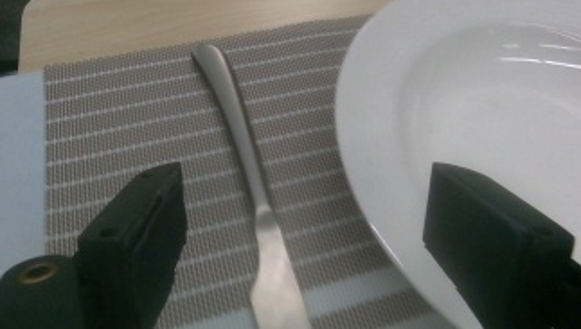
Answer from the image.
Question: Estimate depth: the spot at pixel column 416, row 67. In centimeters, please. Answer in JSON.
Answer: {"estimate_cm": 19.7}

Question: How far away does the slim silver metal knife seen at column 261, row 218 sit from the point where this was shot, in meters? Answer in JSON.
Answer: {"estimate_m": 0.177}

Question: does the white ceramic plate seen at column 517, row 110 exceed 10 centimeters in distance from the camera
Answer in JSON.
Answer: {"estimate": true}

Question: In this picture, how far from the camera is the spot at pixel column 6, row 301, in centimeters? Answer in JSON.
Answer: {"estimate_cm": 5.6}

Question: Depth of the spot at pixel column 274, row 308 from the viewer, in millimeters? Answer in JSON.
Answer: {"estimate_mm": 159}

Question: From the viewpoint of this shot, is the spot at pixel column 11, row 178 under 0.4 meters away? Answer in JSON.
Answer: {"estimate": true}

